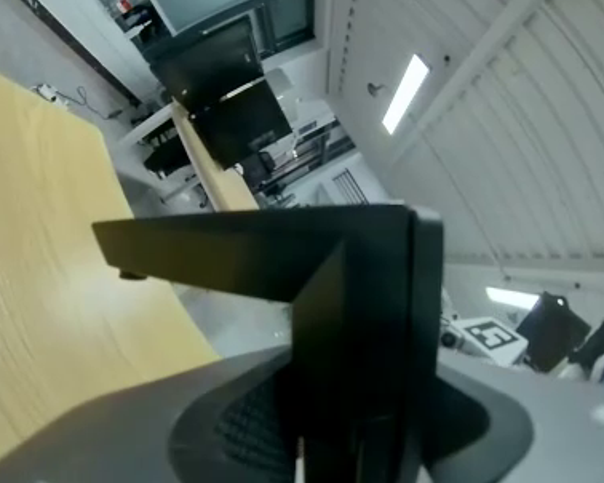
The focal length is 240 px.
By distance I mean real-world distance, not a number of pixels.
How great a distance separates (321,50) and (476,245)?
3.43 m

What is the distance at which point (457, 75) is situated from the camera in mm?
1355

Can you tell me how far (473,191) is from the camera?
6.964 feet

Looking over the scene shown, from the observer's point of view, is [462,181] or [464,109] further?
[462,181]

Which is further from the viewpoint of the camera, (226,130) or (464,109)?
(464,109)

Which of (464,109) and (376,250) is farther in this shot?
(464,109)

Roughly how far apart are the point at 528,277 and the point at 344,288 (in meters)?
2.90

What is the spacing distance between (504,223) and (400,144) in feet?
5.21

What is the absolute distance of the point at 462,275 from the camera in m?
3.05

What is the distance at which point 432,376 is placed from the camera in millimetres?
69

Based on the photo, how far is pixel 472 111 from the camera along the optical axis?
5.230ft

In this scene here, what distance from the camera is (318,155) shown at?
4.37 metres

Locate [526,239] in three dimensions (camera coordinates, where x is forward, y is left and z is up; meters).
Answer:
(1.707, -2.119, 0.005)

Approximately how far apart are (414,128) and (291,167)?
2551 millimetres

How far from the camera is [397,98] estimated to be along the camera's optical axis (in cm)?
198.7

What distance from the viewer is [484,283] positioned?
8.415 feet

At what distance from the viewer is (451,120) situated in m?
1.89

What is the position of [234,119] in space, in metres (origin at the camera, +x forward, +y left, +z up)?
(1.189, 0.372, 0.637)

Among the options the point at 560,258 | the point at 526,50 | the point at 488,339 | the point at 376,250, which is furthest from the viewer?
the point at 560,258

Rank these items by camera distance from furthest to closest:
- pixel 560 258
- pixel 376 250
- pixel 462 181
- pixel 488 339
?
pixel 462 181
pixel 560 258
pixel 488 339
pixel 376 250

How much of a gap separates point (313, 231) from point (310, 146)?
14.849 ft

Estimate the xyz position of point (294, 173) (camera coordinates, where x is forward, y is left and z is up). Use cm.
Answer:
(446.0, 15.2, 127.7)

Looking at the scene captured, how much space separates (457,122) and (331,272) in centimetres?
253.9
